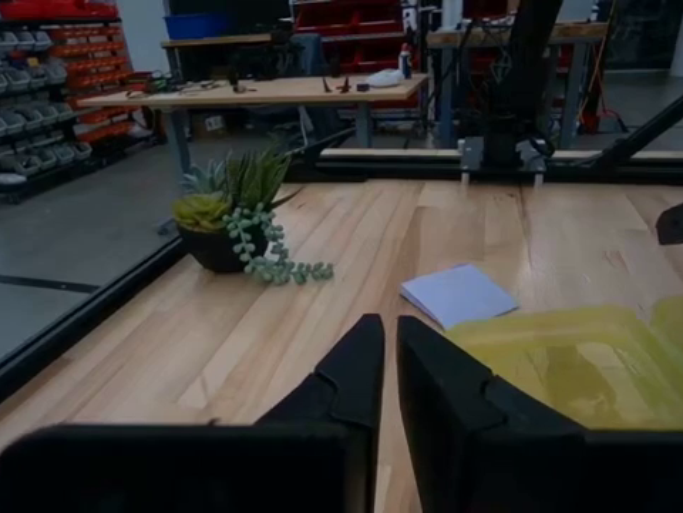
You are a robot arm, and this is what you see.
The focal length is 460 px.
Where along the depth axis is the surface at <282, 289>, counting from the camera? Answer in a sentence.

The surface at <282, 289> lies at roughly 46.2 centimetres from the camera.

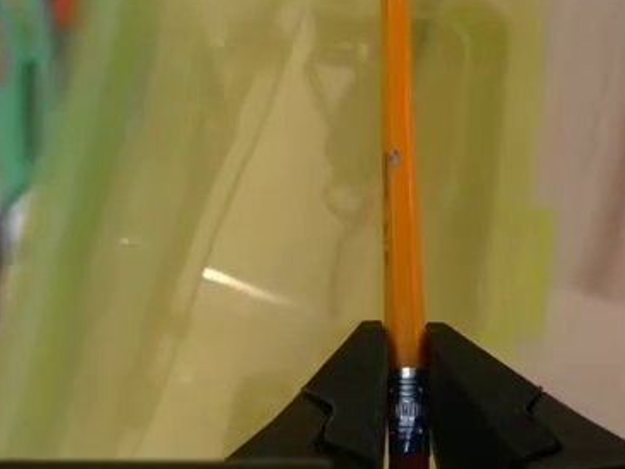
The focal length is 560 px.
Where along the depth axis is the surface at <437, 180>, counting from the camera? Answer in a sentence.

The surface at <437, 180> lies at roughly 18.6 centimetres from the camera.

